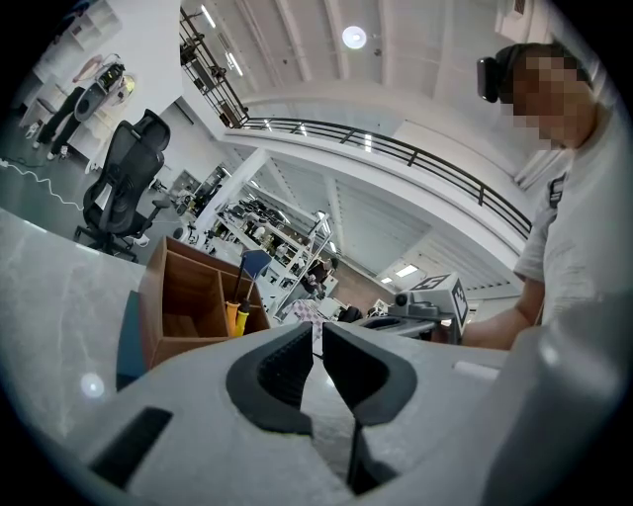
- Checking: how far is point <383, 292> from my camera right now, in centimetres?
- approx. 507.0 centimetres
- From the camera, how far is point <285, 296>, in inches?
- approx. 90.7 inches
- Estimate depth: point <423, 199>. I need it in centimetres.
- approx. 164.2 centimetres
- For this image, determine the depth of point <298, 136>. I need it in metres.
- approx. 2.463 metres
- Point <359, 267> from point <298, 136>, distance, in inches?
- approx. 176.2 inches
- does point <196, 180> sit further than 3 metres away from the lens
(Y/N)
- Y
